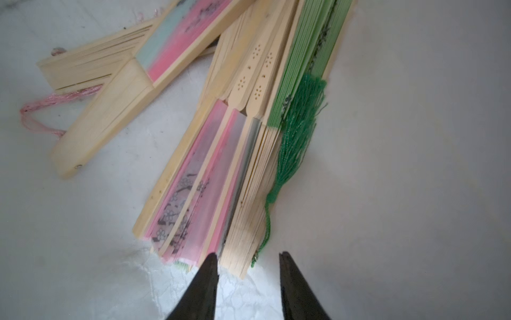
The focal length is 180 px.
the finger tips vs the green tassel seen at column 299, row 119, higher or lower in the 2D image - lower
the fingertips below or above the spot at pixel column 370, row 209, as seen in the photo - below
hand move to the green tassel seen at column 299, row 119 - right by 3.2 centimetres; up by 5.7 centimetres; forward by 5.5 centimetres
